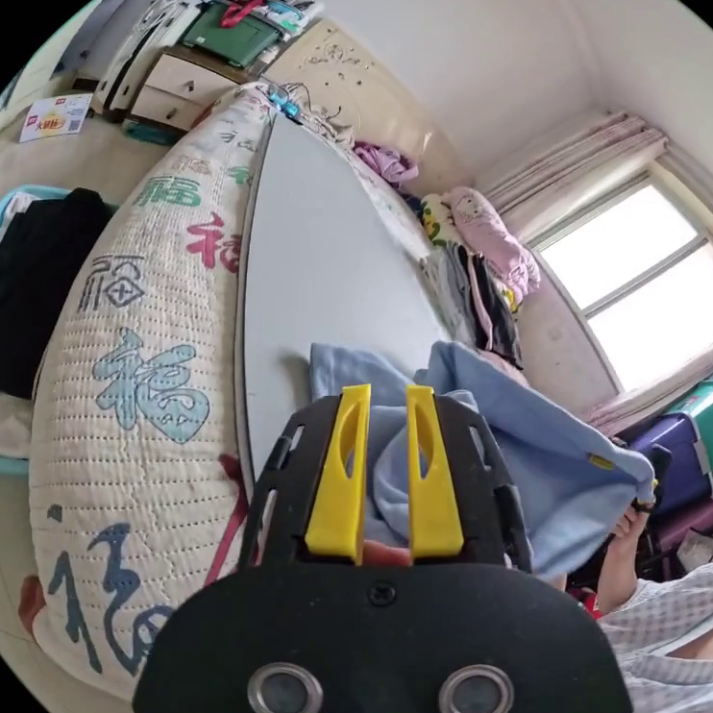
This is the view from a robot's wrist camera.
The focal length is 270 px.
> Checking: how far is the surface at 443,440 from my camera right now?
About 8.5 cm.
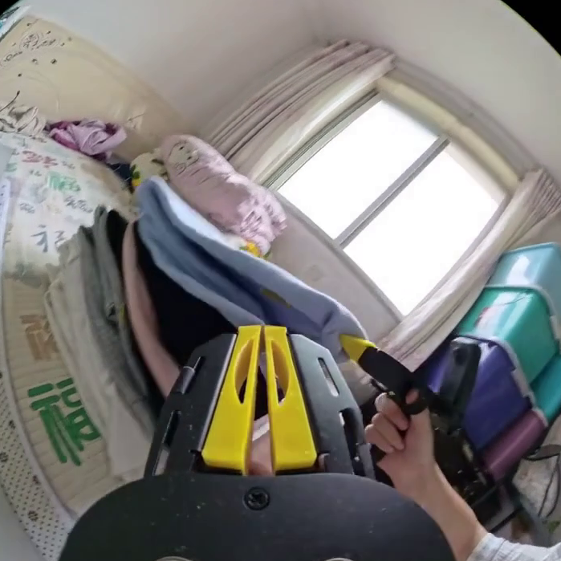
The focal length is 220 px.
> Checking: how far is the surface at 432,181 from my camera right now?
About 157.5 cm.
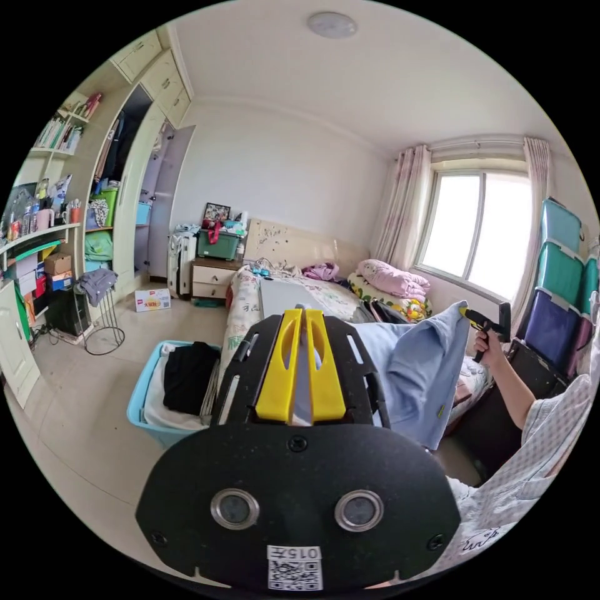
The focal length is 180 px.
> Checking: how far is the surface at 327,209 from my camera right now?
About 234.5 cm.
